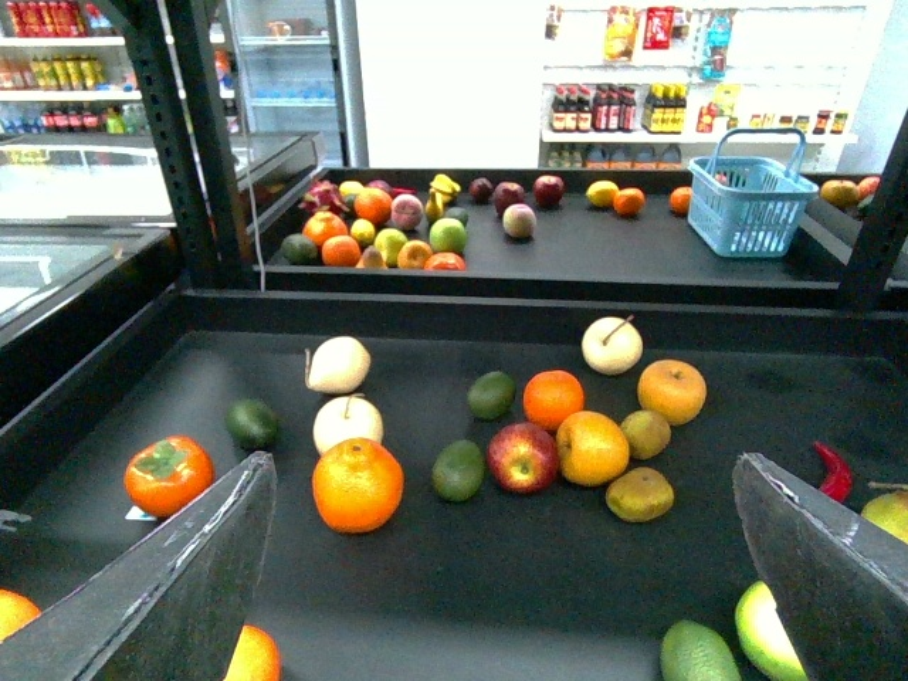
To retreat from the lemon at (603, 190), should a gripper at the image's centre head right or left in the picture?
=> Left
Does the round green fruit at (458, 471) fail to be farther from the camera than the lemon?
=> Yes
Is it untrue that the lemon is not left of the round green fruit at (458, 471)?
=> No
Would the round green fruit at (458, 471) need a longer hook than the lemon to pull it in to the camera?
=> No
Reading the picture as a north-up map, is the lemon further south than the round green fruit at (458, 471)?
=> No
